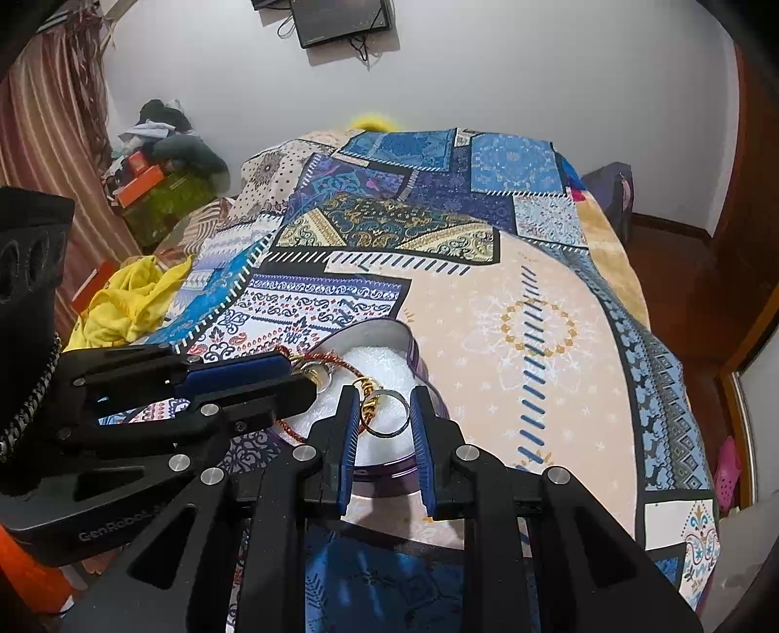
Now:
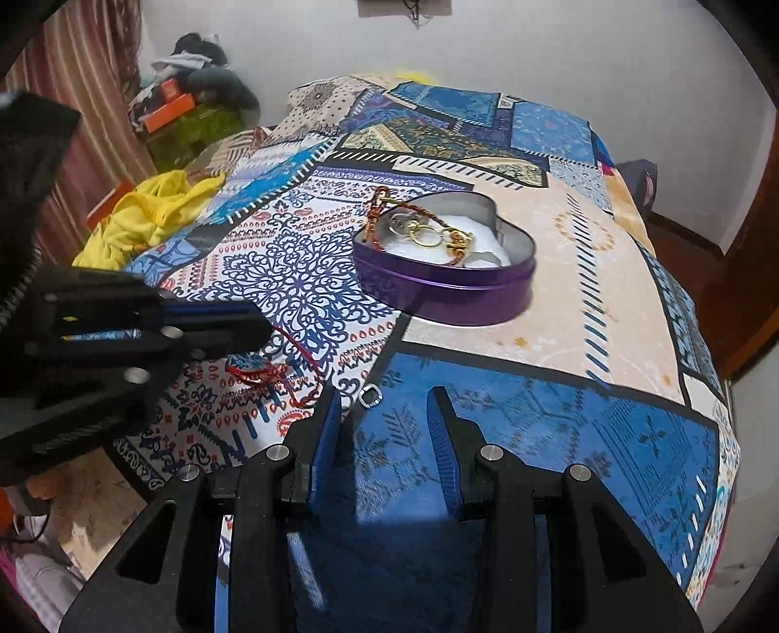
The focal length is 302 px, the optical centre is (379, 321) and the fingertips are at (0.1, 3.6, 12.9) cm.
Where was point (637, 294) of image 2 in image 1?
[596, 411]
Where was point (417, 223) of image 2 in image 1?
[330, 370]
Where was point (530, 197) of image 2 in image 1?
[475, 286]
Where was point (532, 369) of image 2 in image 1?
[436, 551]
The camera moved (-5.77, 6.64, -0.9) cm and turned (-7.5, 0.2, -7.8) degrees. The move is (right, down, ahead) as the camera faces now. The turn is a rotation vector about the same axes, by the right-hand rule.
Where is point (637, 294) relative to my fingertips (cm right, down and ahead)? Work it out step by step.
Same point in image 1: (596, 411)
Lens distortion: too large to triangulate
Depth by eye: about 14.4 cm
Right of the camera: about 17.1 cm
Down from the camera: about -1.8 cm
From the fingertips = (right, down, depth) - fingertips = (17.1, -1.8, 14.4) - (0.1, 3.6, 12.9) = (17.0, -5.4, 1.5) cm
Between the fingers? no
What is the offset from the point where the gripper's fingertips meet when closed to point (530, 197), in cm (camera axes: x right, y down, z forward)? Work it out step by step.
Same point in image 1: (475, 286)
Lens distortion: too large to triangulate
Depth by eye: about 23.5 cm
Right of the camera: about 13.9 cm
Down from the camera: about -11.4 cm
From the fingertips = (right, down, depth) - fingertips = (13.9, -11.4, 23.5) - (0.1, 3.6, 12.9) = (13.8, -15.0, 10.6) cm
Between the fingers? no
